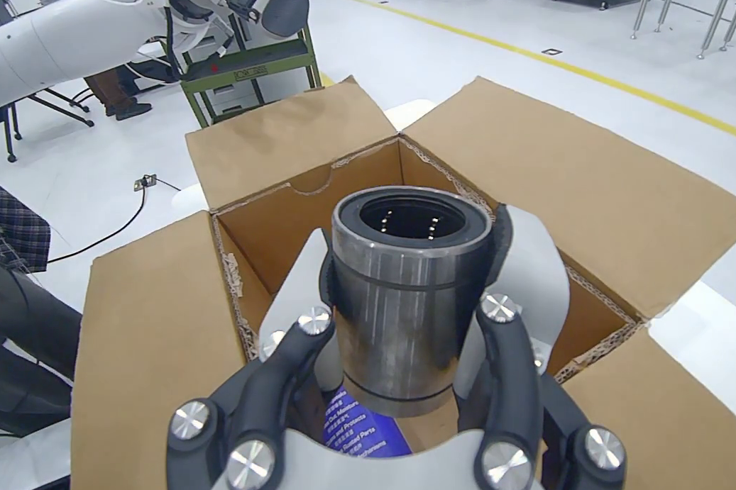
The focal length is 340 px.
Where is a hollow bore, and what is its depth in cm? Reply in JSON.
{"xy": [399, 327], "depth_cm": 10.0}
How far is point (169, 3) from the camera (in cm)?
34.9
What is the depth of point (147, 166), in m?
1.774
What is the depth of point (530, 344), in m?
0.077
